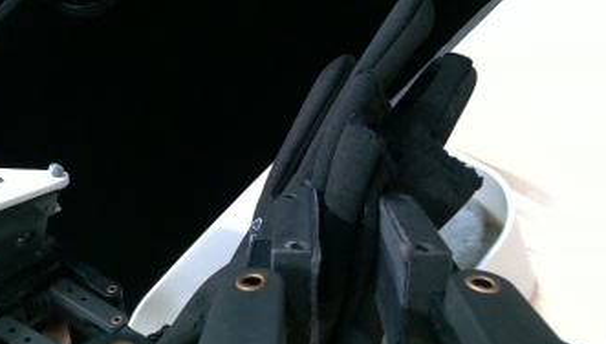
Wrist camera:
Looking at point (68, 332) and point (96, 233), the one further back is point (96, 233).
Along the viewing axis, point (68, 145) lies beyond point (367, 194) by 753 mm.
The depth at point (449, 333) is 63 mm.
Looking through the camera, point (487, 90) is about 391 mm away.
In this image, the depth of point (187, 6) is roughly 846 mm.
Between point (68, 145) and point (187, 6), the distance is 388 mm.
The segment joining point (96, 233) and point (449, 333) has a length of 1020 mm.
